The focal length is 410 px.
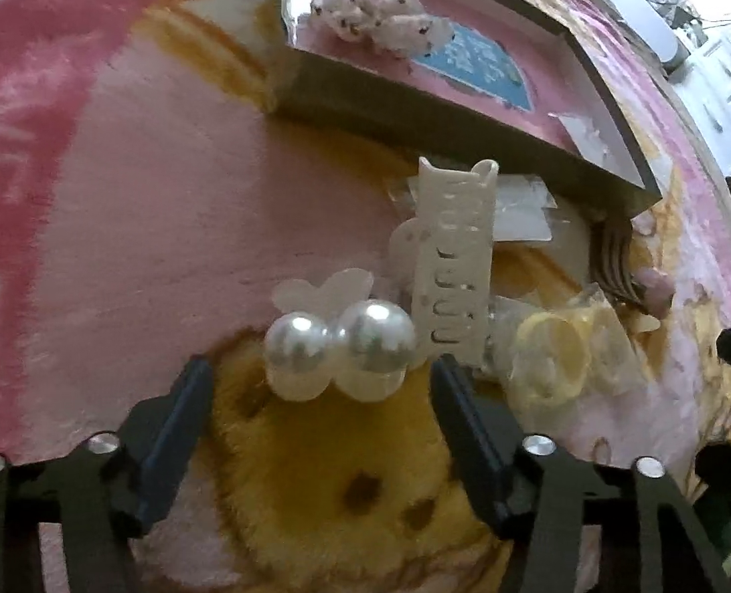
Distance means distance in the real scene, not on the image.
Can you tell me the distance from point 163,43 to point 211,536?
0.223 m

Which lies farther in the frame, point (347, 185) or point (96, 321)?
point (347, 185)

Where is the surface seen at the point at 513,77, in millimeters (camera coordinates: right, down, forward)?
(124, -171, 283)

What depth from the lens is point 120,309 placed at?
0.118 meters

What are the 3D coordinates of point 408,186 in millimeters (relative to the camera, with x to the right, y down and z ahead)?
(20, -50, 185)

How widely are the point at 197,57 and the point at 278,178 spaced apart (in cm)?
8.7

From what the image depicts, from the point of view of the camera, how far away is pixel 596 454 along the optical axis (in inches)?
6.95

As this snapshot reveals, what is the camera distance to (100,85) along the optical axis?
14.3 cm

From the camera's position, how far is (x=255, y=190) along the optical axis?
0.156 meters

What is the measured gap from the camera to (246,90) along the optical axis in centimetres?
17.5

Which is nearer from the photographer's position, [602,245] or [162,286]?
[162,286]

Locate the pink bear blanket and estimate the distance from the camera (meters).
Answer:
(118, 210), 0.129 meters

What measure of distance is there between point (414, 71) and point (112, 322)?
22.0cm

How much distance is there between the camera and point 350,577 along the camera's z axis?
4.59 inches

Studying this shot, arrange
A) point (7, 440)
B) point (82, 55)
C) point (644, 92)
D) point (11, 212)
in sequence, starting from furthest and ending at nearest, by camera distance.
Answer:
point (644, 92)
point (82, 55)
point (11, 212)
point (7, 440)

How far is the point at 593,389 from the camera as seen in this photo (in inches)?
5.70

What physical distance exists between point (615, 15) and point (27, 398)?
1.254 m

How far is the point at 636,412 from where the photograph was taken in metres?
0.204
